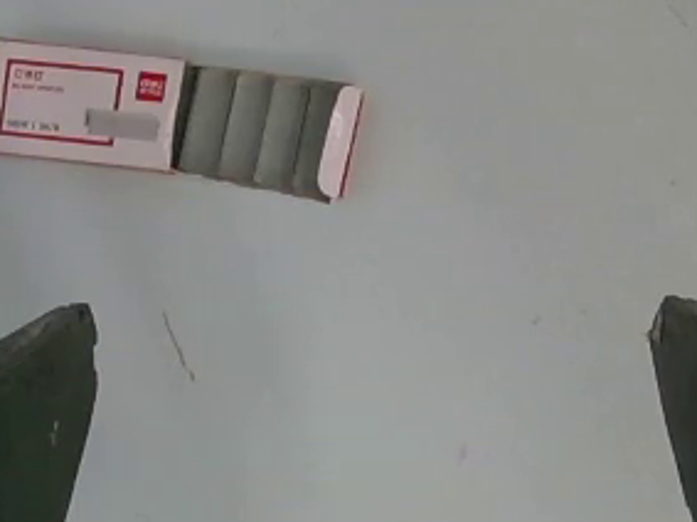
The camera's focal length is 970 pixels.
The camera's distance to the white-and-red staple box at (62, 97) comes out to thirty-three centimetres.
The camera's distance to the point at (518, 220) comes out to thirty-three centimetres.
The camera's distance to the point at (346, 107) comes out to thirty-two centimetres.
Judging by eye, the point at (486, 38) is thirty-three centimetres from the camera.
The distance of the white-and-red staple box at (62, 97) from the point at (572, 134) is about eighteen centimetres.
